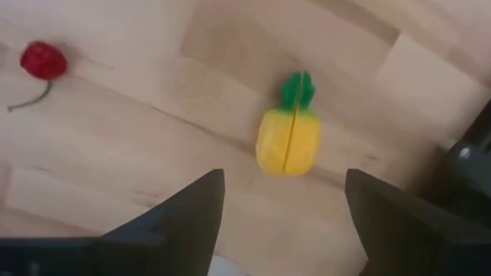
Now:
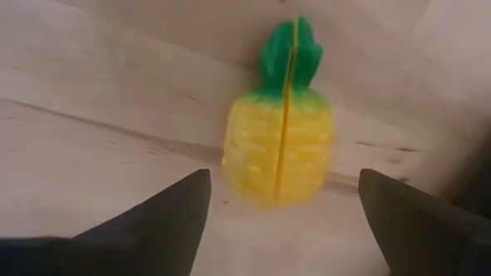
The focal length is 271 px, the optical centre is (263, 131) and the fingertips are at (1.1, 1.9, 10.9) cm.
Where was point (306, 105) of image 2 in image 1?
[306, 116]
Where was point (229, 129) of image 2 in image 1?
[261, 127]
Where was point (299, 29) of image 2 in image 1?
[303, 77]
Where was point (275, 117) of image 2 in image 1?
[287, 122]
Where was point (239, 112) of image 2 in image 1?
[269, 117]
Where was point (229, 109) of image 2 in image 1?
[262, 117]
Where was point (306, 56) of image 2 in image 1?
[307, 90]
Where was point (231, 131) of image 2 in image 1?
[262, 128]
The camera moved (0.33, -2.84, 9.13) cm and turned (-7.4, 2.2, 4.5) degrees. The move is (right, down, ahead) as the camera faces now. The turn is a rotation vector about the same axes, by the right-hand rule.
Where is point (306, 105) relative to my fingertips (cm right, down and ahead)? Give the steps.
Match in image 1: (306, 116)
Lens distortion: small
Corrected for the turn = (306, 116) rotated by (7.4, -2.2, -4.5) degrees = (293, 78)
Parallax in y = 78 - 105 = -27 px
Pixels from centre = 78 - 131 = -53 px
Depth = (focal length × move down - pixels from centre × move ahead) / parallax = (271 × (-2.84) - (-53) × 9.13) / (-27) = (-769.64 - (-483.89)) / (-27) = -285.75 / (-27) = 10.6 cm
Right of the camera = (x - centre x) × depth / focal length = (306 - 263) × 10.6 / 271 = 1.7 cm
Down from the camera = (y - centre y) × depth / focal length = (105 - 131) × 10.6 / 271 = -1.0 cm
Offset = (right, down, depth) - fingertips = (1.7, -1.0, 10.6) - (1.1, 1.9, 10.9) = (0.6, -2.9, -0.3) cm
If I closed now, would that point be between the fingertips? no
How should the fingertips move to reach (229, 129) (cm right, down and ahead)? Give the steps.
Match in image 1: (261, 127)
Lens distortion: small
Corrected for the turn = (261, 127) rotated by (7.4, -2.2, -4.5) degrees = (249, 92)
Parallax in y = 92 - 129 = -37 px
Pixels from centre = 92 - 131 = -39 px
Depth = (focal length × move down - pixels from centre × move ahead) / parallax = (271 × (-2.84) - (-39) × 9.13) / (-37) = (-769.64 - (-356.07)) / (-37) = -413.57 / (-37) = 11.2 cm
Right of the camera = (x - centre x) × depth / focal length = (229 - 263) × 11.2 / 271 = -1.4 cm
Down from the camera = (y - centre y) × depth / focal length = (129 - 131) × 11.2 / 271 = -0.1 cm
Offset = (right, down, depth) - fingertips = (-1.4, -0.1, 11.2) - (1.1, 1.9, 10.9) = (-2.5, -2.0, 0.3) cm
If I closed now, would that point be between the fingertips? maybe
